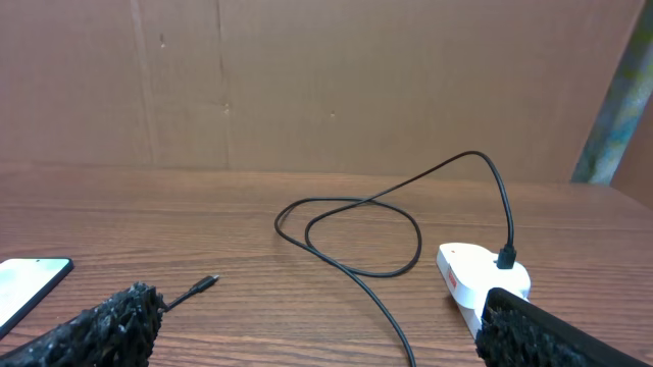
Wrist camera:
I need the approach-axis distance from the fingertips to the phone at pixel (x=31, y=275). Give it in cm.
20.0
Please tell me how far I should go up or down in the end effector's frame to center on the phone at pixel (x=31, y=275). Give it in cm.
down by 16.3
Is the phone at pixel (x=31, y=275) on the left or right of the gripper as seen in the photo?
left
